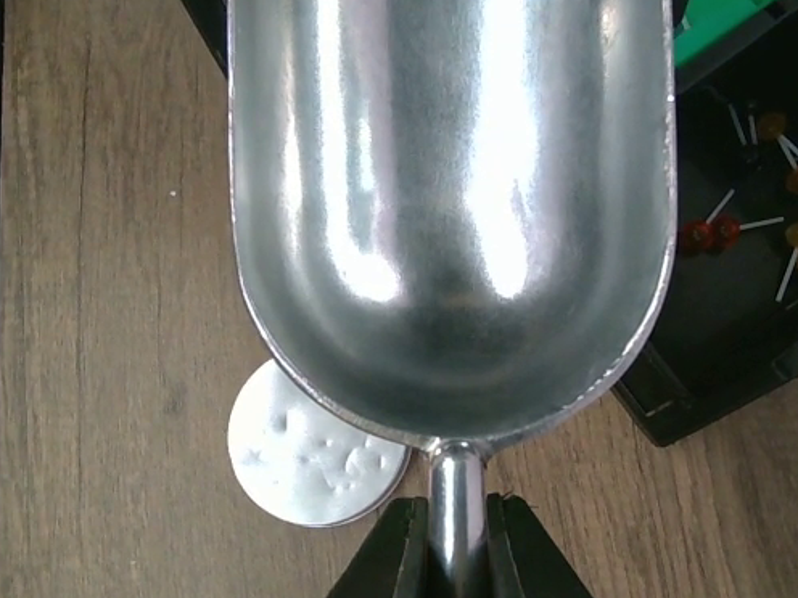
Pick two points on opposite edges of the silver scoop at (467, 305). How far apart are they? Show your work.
Real size ≈ 5.6 cm
Edges: (248, 305), (660, 305)
Apparent size = 660 - 248 = 412 px
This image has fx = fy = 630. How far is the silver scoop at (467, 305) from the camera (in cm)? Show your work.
Depth = focal length × real size / apparent size = 630 × 5.6 / 412 = 8.6 cm
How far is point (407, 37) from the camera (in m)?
0.091
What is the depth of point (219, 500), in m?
0.289
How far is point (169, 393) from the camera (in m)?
0.301
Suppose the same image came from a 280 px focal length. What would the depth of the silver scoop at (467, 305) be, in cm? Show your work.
Depth = focal length × real size / apparent size = 280 × 5.6 / 412 = 3.8 cm
